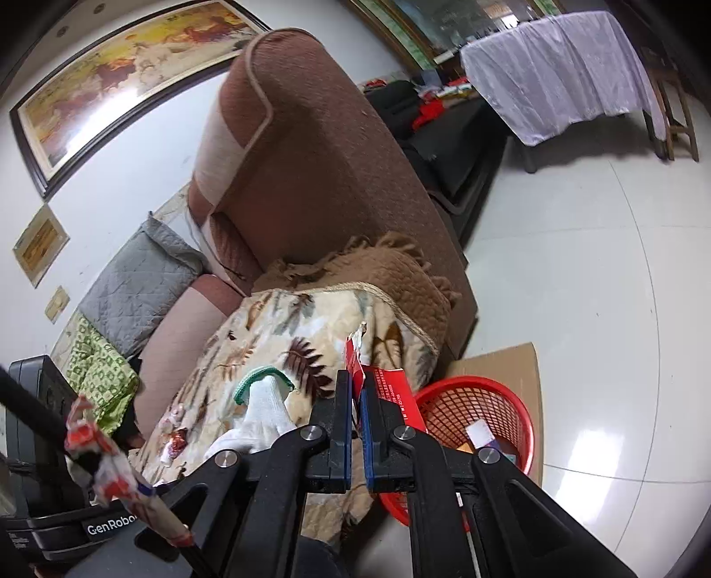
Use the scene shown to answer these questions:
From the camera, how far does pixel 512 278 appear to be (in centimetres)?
79.5

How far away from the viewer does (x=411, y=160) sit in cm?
82.5

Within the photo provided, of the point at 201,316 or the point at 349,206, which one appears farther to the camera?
the point at 201,316

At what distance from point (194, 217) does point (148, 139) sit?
1.975ft

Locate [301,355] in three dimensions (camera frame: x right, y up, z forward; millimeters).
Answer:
(-80, -76, 430)

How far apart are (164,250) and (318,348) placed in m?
0.969

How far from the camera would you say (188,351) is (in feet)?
2.901

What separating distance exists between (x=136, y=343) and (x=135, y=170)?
866 mm

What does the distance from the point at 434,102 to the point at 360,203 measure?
6.248 ft

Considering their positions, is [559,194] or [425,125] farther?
[425,125]

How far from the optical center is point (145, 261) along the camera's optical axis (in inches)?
35.56

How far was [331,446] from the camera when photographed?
0.077 metres

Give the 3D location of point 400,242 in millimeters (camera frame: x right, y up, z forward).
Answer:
(93, 121, 495)

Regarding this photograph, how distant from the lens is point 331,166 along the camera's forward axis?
1.535ft

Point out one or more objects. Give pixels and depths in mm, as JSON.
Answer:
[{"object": "torn red tissue pack", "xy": [391, 391], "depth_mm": 112}]

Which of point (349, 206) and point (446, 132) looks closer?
point (349, 206)

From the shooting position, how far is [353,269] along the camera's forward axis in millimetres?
510

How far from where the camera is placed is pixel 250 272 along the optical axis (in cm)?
104.4
